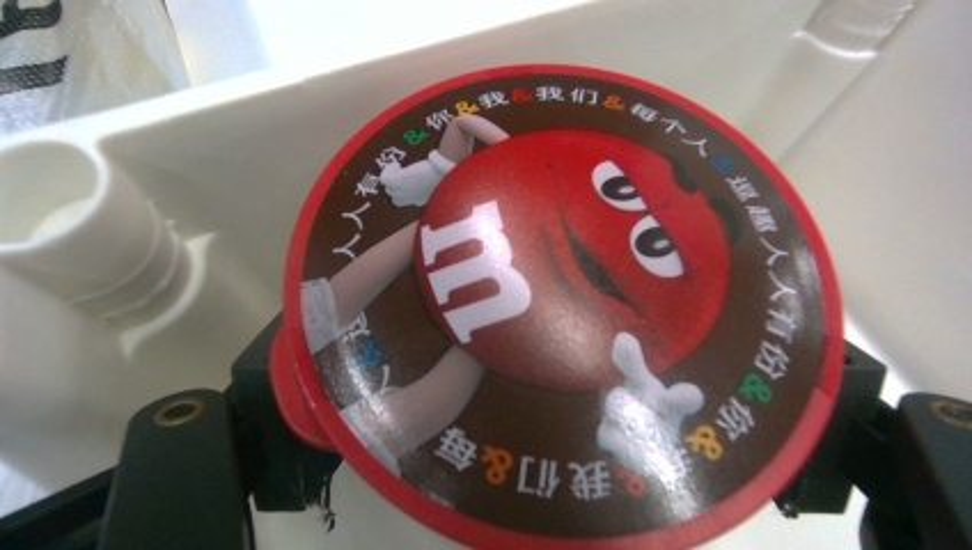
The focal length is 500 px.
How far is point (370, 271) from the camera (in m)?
0.053
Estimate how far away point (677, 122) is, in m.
0.063
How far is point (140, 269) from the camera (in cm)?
7.1
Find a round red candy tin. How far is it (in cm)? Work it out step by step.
Position in the image: (560, 310)
Edge pixels: (285, 307), (840, 307)
Apparent size = 840 - 285 = 555 px
True size ≈ 5.9 cm
Depth = focal length * true size / apparent size = 500 * 5.9 / 555 = 5.3 cm
